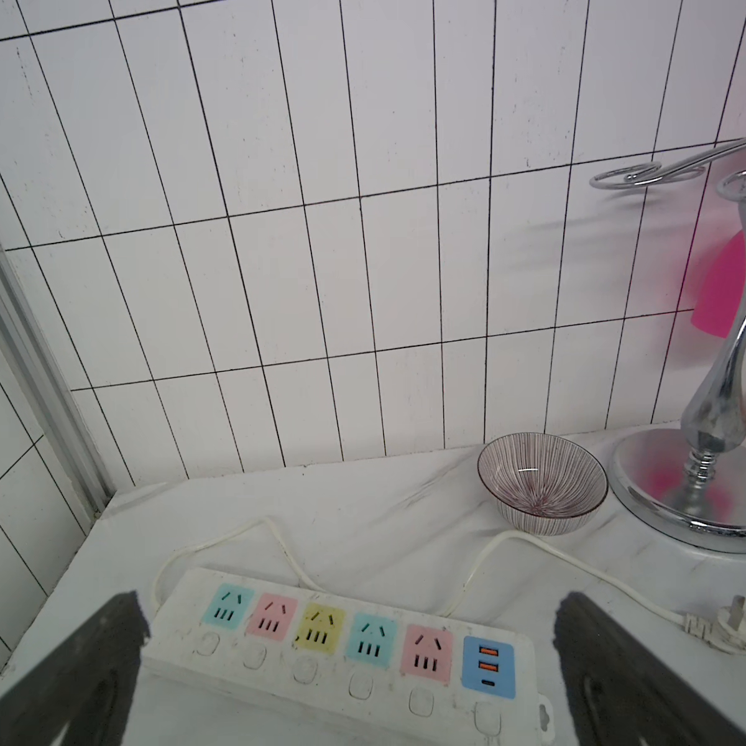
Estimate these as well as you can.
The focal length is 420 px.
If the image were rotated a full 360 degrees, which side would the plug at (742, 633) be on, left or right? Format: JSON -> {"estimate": "right"}
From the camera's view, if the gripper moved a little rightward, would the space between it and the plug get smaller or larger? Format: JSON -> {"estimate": "smaller"}
